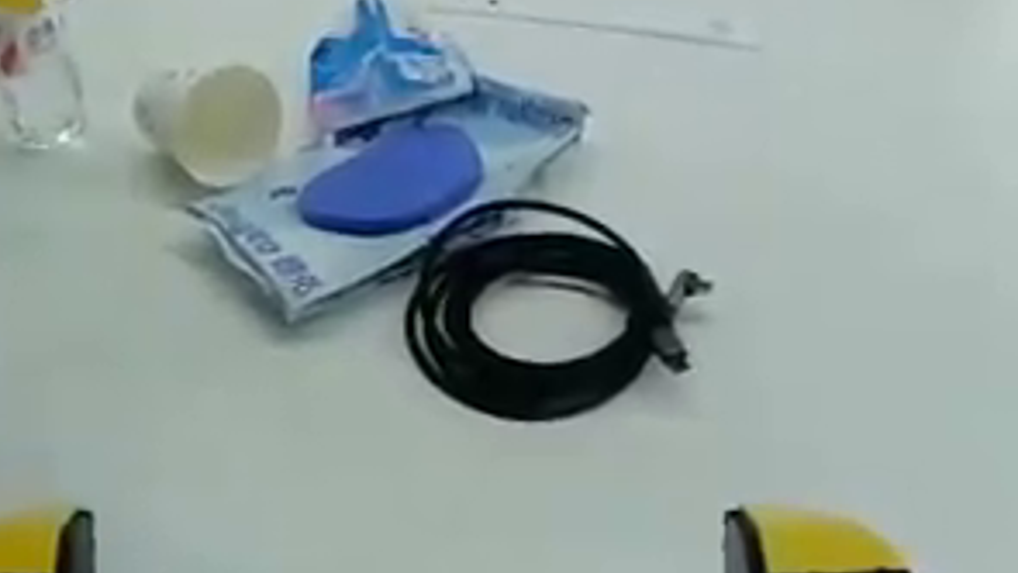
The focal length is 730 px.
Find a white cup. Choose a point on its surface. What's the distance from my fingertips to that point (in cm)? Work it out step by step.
Where the fingertips would meet: pixel (465, 502), depth ≈ 12.8 cm
White cup: pixel (212, 119), depth ≈ 39.8 cm
Ahead = object depth − fingertip depth = 39.8 − 12.8 = 27.0 cm
Right of the fingertips ≈ -12.0 cm
Down from the fingertips ≈ -10.4 cm
Straight-line distance = √(ahead² + right² + down²) = √(27.0² + (-12.0)² + (-10.4)²) = 31.3 cm
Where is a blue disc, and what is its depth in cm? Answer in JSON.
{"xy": [419, 170], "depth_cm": 39.3}
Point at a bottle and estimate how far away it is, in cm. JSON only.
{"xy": [36, 81], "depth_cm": 44.4}
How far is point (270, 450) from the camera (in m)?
0.267
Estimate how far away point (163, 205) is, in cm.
41.2
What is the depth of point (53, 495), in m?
0.250
